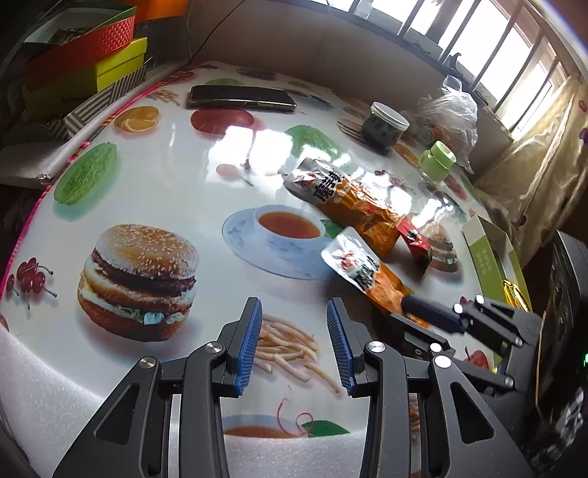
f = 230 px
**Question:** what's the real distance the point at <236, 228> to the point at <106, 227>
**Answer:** That's roughly 11.0 centimeters.

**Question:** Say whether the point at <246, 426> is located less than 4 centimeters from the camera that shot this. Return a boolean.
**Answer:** False

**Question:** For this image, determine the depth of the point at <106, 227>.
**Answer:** It's about 13.3 centimeters away.

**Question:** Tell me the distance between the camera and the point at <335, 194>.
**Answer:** Approximately 20.3 centimeters.

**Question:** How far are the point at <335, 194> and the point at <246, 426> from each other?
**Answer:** The distance is about 19.7 centimeters.

